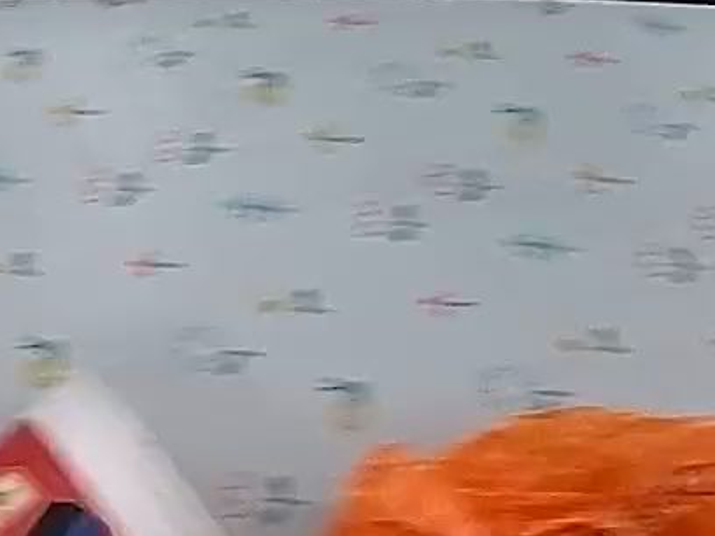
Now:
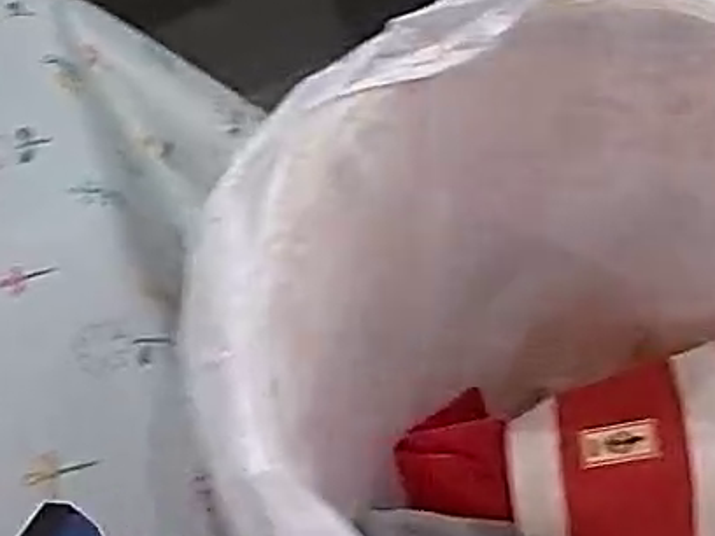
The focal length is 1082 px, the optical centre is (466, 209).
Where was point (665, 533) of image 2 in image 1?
out of view
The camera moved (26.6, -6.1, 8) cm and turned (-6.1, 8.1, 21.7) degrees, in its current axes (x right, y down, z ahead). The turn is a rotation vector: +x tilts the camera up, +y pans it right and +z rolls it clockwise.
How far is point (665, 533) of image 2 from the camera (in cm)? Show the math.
In image 1: out of view, so can't triangulate
Depth by eye ≈ 38.3 cm
